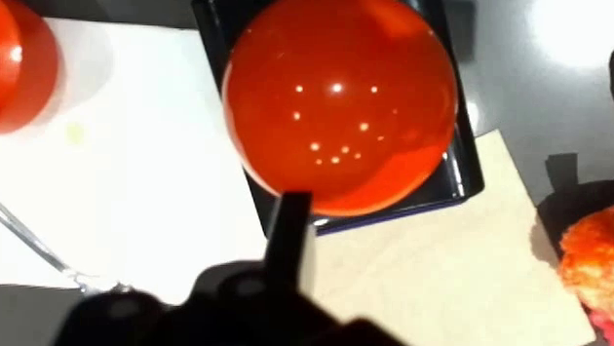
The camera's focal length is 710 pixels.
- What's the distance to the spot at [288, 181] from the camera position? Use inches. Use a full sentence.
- From where the picture was taken, the spot at [288, 181] is about 10.4 in away.
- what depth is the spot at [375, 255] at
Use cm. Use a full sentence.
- Seen from the camera, the spot at [375, 255] lies at a depth of 38.4 cm.
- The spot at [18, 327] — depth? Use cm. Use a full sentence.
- The z-distance from the camera to the spot at [18, 327] is 43.5 cm.
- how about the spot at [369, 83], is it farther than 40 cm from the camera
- no
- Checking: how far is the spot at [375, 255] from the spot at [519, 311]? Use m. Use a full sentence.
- The segment joining the spot at [375, 255] and the spot at [519, 311] has a length of 0.084 m.
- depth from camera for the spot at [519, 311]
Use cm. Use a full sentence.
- Along the camera's viewing axis, the spot at [519, 311] is 38.0 cm out.
